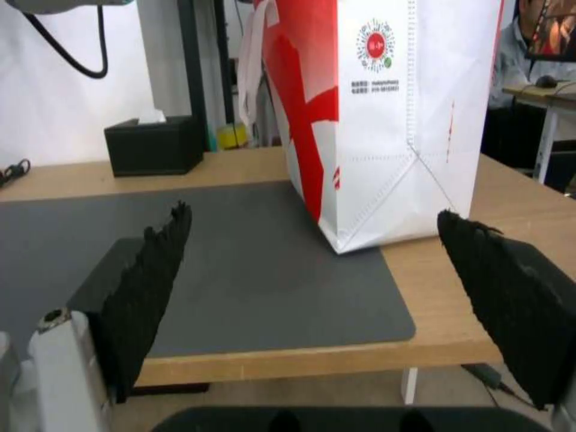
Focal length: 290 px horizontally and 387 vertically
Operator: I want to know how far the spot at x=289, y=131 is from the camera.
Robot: roughly 16.6 inches
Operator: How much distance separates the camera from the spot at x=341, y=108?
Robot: roughly 13.7 inches
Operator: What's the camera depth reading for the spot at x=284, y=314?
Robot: roughly 12.9 inches
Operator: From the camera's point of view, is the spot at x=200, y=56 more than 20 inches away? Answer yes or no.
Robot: yes
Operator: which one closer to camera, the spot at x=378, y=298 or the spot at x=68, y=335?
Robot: the spot at x=68, y=335
